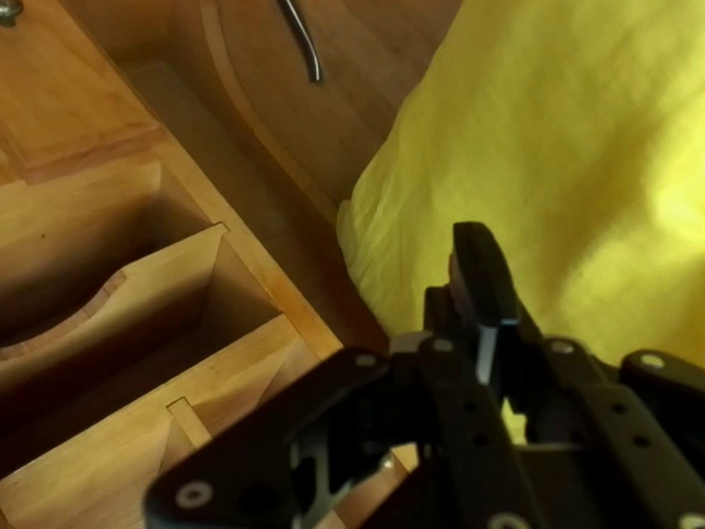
**whats closer to the camera pixel (593, 417) or the yellow pillow at (595, 168)
A) the yellow pillow at (595, 168)
B) pixel (593, 417)**
B

**Compute the depth of pixel (585, 106) in camera coordinates.
A) 18.8 cm
B) 55.6 cm
C) 32.3 cm
D) 10.9 cm**
A

**Does the camera see pixel (443, 339) from a shorter distance than pixel (454, 164)?
A) Yes
B) No**
A

**distance from camera to pixel (309, 147)?
A) 50.6 cm
B) 35.7 cm**
A

**Which is nearest the camera out of pixel (700, 93) and pixel (104, 275)?
A) pixel (700, 93)
B) pixel (104, 275)**
A

